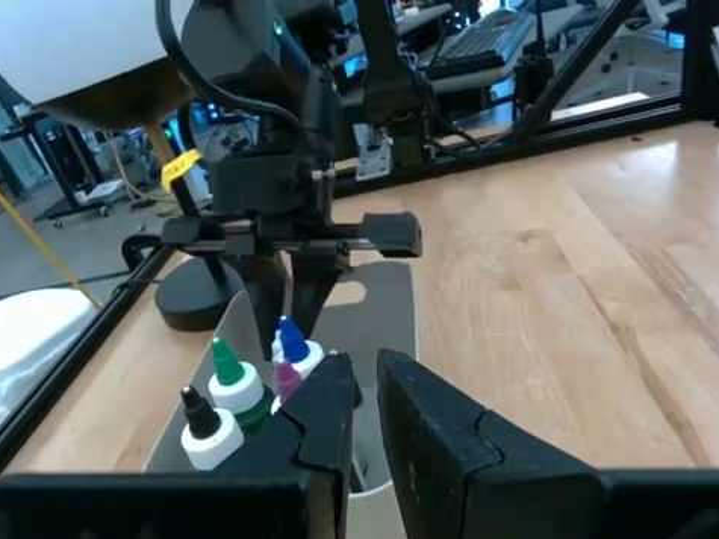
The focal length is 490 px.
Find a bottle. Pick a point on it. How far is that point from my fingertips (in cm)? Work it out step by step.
Where the fingertips would meet: pixel (359, 364), depth ≈ 11.0 cm
Bottle: pixel (211, 438), depth ≈ 23.2 cm
Ahead = object depth - fingertip depth = 23.2 - 11.0 = 12.2 cm
Right of the fingertips ≈ -5.9 cm
Down from the fingertips ≈ 5.7 cm
Total distance = √(ahead² + right² + down²) = √(12.2² + (-5.9)² + 5.7²) = 14.7 cm
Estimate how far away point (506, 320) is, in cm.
39.9
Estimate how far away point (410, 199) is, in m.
0.67
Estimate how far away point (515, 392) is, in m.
0.33
